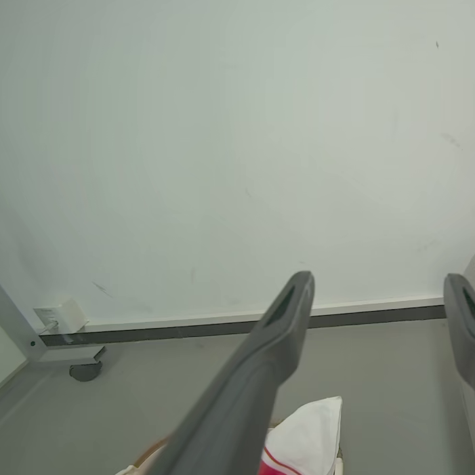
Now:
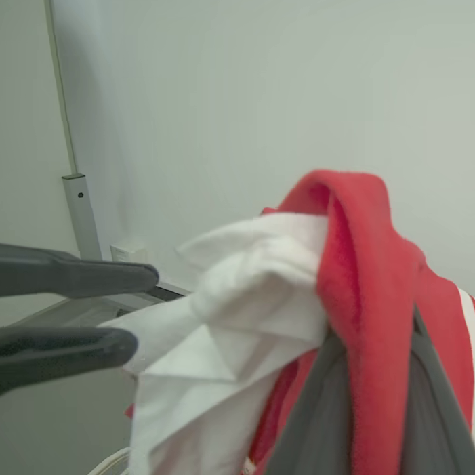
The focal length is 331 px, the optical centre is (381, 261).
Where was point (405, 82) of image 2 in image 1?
[250, 23]
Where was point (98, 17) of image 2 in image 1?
out of view
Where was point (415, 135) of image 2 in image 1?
[279, 77]
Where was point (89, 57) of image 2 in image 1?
out of view
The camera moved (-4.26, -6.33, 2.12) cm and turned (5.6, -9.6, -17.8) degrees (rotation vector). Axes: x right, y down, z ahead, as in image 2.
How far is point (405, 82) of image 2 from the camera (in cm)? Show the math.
Same point in image 1: (250, 23)
Lens distortion: too large to triangulate
Depth by eye: about 58.8 cm
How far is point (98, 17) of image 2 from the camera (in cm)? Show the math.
Same point in image 1: out of view, so can't triangulate
Depth by eye: about 74.4 cm
